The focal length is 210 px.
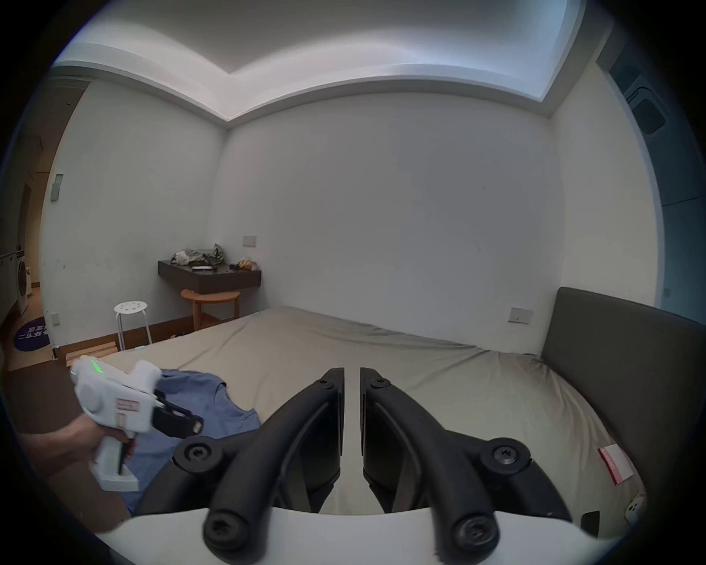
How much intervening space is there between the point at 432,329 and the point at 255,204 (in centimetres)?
177.2

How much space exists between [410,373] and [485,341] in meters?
0.693

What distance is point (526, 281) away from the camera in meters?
1.040

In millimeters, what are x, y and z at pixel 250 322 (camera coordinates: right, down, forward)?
(-616, 239, 1144)

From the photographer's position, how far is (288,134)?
1524mm

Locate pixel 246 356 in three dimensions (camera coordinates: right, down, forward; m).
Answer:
(-0.457, 0.314, 0.786)

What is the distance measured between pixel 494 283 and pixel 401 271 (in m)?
0.614

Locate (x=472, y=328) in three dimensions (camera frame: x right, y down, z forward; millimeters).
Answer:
(767, 291, 1186)

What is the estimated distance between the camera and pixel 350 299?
1446 millimetres

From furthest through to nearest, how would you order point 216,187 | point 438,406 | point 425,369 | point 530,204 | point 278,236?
point 216,187 > point 278,236 > point 530,204 > point 425,369 > point 438,406

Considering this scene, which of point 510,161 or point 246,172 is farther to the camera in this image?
point 246,172

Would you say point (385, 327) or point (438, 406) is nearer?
point (438, 406)

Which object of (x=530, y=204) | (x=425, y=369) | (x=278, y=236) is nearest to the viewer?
(x=425, y=369)

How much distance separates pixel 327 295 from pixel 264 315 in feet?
1.535

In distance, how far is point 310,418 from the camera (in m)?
0.068

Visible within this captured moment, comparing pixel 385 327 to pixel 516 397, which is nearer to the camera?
pixel 516 397

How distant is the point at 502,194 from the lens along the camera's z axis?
41.20 inches

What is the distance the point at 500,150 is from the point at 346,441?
1.765 meters

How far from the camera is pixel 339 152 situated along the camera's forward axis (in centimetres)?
138.6

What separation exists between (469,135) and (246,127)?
86.90 inches

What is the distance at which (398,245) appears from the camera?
1309mm

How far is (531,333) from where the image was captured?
40.86 inches

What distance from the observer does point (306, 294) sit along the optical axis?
5.118ft
